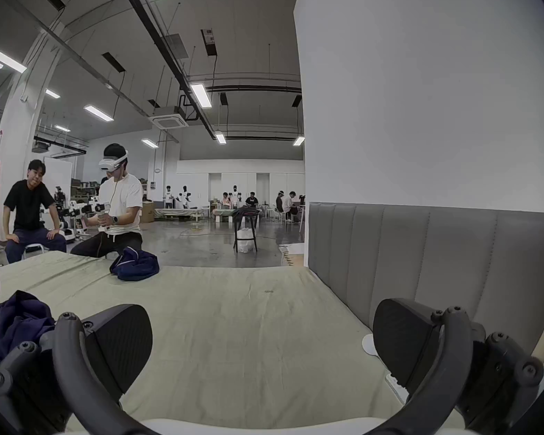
> Looking at this photo, what's the depth of the point at <423, 221>? No need to be exact.
Approximately 0.4 m.
> Need to know if the point at <126, 78> is further from the camera than the point at <259, 265>. True or false?
true
> How far back from the lens is the point at <131, 245>? No need to be exact.
1.2 m from the camera.
